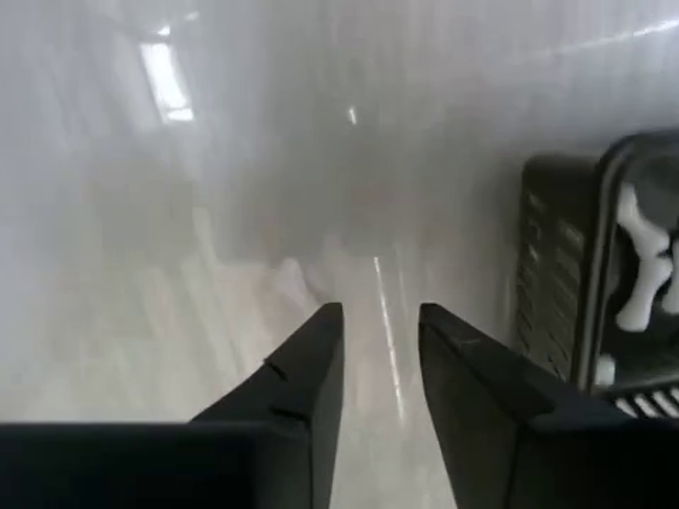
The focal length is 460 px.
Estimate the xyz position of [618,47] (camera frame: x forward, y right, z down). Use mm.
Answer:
(124, 76, -57)

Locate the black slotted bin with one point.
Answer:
(556, 269)

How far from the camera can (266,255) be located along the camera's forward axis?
0.427 ft

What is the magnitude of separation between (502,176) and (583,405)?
0.083m

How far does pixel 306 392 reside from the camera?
66 millimetres

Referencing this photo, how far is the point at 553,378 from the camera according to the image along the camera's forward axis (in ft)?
0.231

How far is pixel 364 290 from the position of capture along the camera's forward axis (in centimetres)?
13.8

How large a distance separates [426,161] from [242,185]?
0.165 feet

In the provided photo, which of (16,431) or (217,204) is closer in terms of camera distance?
(16,431)

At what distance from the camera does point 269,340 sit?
140 millimetres

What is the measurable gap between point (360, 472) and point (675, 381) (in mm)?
116

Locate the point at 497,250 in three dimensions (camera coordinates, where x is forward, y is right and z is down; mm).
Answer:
(139, 48, -1)

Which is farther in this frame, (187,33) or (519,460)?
(187,33)

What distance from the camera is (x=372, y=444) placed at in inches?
6.26

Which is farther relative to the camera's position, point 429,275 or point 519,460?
point 429,275

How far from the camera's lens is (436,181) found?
0.130 metres

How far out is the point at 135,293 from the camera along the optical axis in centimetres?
12.9

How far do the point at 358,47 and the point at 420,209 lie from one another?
46 mm
